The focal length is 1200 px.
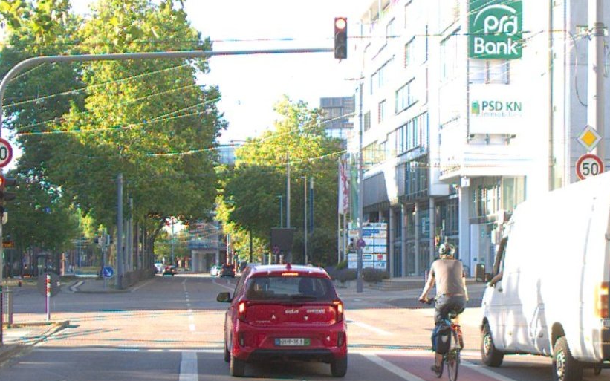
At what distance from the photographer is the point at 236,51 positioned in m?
24.8

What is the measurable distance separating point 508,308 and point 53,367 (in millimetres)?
6772

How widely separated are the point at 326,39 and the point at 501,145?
169 feet

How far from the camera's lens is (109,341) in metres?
23.5

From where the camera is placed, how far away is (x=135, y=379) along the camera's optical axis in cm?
1587

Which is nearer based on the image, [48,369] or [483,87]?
[48,369]

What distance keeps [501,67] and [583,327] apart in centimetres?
6604

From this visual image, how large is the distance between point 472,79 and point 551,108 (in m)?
5.70

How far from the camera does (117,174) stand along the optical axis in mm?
73420

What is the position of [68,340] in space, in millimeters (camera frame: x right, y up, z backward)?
(-4673, -2825, -23740)

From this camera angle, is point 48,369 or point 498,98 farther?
point 498,98

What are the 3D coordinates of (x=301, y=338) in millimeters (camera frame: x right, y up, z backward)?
(-54, -1903, -16162)

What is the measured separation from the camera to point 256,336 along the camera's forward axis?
16.1m

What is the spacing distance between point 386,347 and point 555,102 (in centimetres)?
5607

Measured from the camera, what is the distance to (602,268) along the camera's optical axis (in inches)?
538

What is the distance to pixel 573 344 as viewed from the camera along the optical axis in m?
14.5

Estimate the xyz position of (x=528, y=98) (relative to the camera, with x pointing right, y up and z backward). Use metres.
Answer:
(14.69, 5.78, -78.89)

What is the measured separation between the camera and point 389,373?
1692cm

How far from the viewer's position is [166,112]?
76196mm

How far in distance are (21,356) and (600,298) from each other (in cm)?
980
